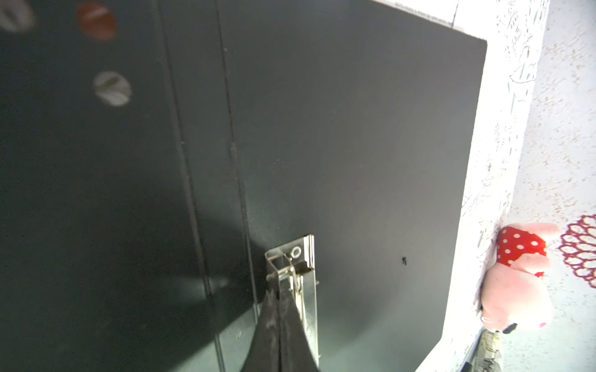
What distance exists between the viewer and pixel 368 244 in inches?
5.52

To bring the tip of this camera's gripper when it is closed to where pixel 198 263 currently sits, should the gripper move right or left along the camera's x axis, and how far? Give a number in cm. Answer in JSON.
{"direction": "left", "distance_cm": 3.1}

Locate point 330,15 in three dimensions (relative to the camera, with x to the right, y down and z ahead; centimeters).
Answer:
(2.3, -7.1, 9.3)

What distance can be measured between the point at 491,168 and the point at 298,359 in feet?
1.36

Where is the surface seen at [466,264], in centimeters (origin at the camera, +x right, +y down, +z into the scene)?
(28.3, 11.5, 31.7)

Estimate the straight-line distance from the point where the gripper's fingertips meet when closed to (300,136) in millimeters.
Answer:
72

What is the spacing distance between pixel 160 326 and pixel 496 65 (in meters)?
0.40

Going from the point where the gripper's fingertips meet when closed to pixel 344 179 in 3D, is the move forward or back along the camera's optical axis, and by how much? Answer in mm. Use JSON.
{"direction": "forward", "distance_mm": 22}

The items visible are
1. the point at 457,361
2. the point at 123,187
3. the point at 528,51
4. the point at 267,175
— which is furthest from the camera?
the point at 457,361

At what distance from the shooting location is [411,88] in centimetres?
13.8

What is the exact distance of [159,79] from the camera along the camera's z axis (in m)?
0.06

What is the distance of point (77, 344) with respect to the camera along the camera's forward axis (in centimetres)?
6.5

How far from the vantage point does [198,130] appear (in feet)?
0.24

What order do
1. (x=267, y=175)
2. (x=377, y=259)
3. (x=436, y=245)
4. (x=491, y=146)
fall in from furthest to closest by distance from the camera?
(x=491, y=146) > (x=436, y=245) > (x=377, y=259) > (x=267, y=175)

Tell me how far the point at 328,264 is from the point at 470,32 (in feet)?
0.79

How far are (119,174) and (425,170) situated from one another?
19.7cm

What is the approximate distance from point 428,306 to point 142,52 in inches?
12.39

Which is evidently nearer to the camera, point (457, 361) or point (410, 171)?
point (410, 171)

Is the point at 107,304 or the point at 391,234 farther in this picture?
the point at 391,234

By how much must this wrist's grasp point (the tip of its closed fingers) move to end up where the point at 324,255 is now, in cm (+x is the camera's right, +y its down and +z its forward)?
(2.5, -1.3, 2.4)

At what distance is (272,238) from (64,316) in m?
0.07

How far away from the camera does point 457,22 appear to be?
174 millimetres

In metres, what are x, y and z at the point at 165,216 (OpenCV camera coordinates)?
(-0.039, 0.010, 0.072)

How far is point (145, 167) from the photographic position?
0.07m

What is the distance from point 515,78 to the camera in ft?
1.03

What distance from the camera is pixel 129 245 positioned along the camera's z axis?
0.223ft

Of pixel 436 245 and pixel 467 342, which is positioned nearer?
pixel 436 245
